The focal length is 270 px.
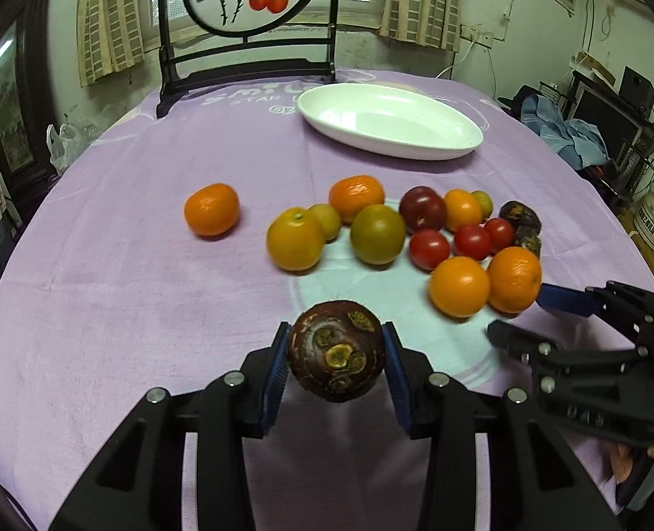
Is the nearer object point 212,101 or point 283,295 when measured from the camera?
point 283,295

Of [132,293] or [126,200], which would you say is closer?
[132,293]

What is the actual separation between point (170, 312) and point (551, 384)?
8.32 inches

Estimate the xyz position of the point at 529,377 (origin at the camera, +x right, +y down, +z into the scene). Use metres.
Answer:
(0.132, 0.074, 0.128)

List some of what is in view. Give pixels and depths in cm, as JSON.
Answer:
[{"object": "tablecloth", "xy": [117, 288], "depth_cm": 15.7}, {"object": "mangosteen", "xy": [336, 352], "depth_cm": 9.7}]

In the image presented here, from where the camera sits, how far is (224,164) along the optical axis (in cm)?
25.4

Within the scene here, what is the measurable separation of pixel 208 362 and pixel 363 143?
0.234m

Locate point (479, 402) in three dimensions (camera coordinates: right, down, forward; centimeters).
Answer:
(4.7, 4.4, 6.6)

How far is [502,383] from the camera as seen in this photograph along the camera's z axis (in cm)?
12.8

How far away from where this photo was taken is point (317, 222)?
16.5cm

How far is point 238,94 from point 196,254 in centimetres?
39.3

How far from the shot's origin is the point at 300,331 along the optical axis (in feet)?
0.335

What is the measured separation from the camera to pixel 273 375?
0.084 meters

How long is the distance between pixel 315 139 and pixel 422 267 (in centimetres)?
20.3

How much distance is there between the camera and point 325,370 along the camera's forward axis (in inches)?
3.77

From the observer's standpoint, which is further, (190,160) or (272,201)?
(190,160)

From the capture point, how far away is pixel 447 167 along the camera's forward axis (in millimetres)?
276

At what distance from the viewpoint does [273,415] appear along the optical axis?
7.6 cm
